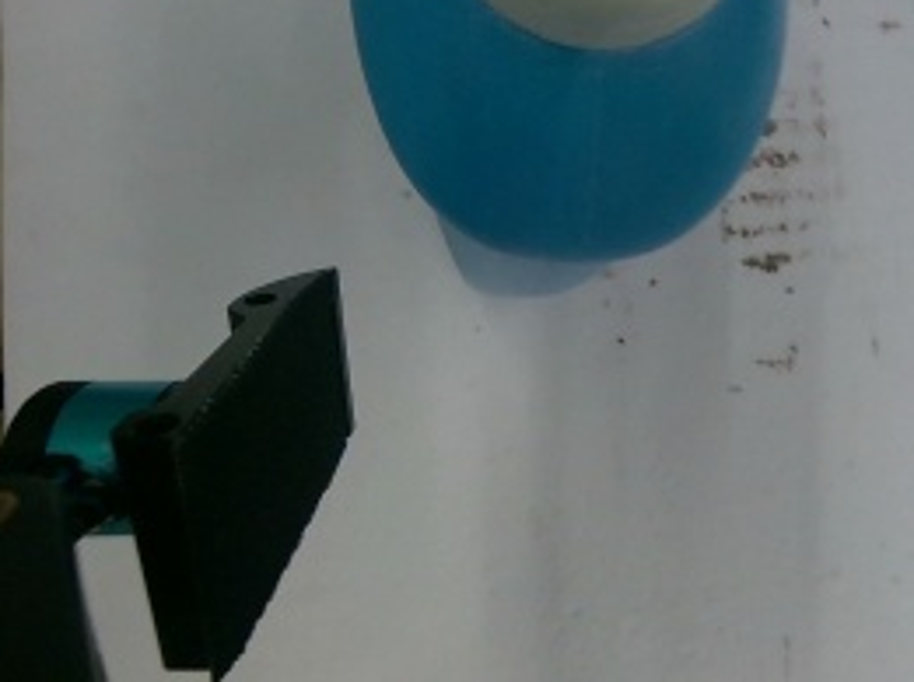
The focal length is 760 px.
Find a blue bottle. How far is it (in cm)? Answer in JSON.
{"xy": [572, 141], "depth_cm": 7.8}
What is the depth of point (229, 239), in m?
0.236
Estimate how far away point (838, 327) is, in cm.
25.8
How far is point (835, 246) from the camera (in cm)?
26.0
